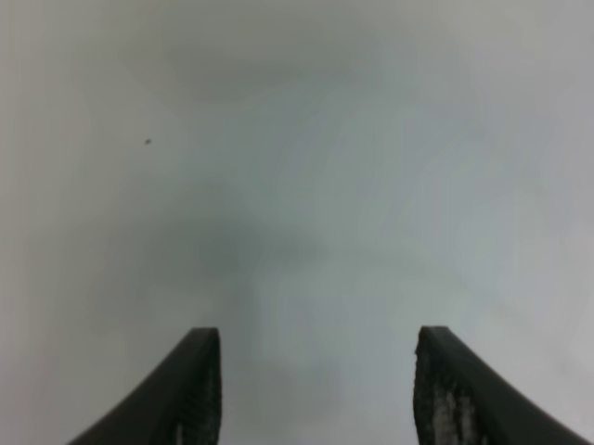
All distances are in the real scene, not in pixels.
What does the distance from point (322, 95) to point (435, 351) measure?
0.710 ft

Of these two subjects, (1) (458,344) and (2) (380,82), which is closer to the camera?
(1) (458,344)

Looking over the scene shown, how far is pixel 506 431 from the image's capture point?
7.9 cm

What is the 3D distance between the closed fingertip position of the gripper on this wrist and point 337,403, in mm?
160

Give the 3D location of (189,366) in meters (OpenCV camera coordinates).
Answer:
(-0.019, 0.025, 0.098)

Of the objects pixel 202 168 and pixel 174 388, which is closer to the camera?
pixel 174 388

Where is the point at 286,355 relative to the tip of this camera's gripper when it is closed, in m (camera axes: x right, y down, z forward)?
(-0.009, 0.034, 0.155)

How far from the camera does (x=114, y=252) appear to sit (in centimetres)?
29.1

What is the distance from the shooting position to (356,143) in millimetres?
293

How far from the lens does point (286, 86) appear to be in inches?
11.88

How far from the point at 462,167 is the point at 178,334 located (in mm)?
165

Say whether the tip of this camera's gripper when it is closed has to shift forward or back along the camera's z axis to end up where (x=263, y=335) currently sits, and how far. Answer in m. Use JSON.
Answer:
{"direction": "forward", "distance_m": 0.157}

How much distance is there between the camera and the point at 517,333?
269mm

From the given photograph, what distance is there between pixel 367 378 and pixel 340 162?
10.8 centimetres

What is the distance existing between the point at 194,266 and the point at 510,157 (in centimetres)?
16.8

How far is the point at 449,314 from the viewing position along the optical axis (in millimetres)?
273

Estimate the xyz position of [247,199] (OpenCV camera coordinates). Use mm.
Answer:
(-27, -12, 291)

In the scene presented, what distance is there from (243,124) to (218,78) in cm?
3.0

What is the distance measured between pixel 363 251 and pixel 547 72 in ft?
0.435

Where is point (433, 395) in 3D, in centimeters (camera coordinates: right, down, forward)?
(2.5, 3.2, 10.6)

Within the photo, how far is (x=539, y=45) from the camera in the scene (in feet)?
0.972

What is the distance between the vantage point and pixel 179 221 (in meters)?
0.291

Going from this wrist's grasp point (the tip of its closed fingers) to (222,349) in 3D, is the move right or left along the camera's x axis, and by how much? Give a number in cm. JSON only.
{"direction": "left", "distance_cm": 4.0}

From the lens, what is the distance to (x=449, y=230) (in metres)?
0.280

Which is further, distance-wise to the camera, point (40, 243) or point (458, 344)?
point (40, 243)
